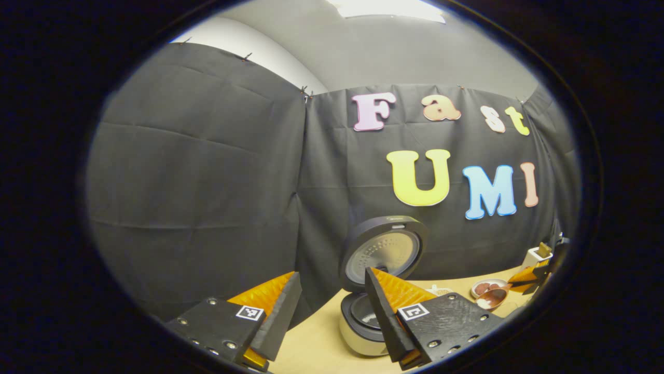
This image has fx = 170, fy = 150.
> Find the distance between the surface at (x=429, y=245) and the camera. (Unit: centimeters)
Somewhere near 69.1 centimeters.
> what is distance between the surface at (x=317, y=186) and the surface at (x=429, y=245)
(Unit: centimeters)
My estimate is 71.5 centimeters.
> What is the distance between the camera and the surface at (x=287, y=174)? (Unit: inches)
About 36.9 inches.
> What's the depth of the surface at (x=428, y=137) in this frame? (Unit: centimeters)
It's roughly 78.5 centimeters from the lens.
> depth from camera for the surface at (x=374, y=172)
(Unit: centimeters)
The camera is 85.7 centimeters from the surface at (x=374, y=172).
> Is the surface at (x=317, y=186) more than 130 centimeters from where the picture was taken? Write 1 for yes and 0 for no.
0
